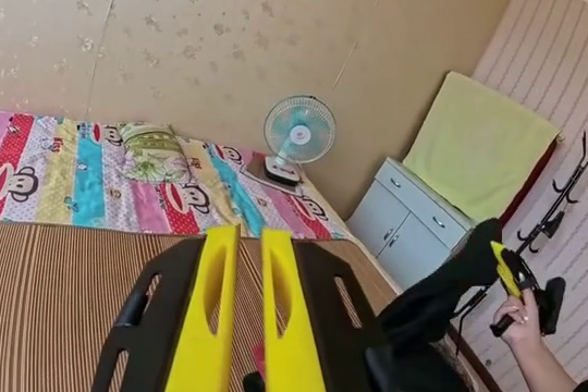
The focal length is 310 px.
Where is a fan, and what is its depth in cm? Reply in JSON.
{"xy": [302, 129], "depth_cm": 129.1}
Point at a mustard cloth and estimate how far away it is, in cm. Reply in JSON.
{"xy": [476, 147], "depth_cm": 157.9}
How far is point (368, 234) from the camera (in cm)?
210.0
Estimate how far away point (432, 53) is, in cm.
159.7
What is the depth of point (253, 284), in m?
0.798
